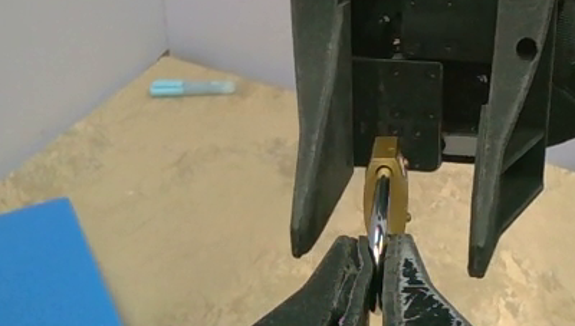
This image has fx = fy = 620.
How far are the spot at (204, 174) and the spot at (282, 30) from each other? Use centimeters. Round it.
~26 cm
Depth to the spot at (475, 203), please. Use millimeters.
~191 mm
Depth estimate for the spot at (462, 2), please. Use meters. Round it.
~0.23 m
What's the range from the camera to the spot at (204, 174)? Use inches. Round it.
~32 in
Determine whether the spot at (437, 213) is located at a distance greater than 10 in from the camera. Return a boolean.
true
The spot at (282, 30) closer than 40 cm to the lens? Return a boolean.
false
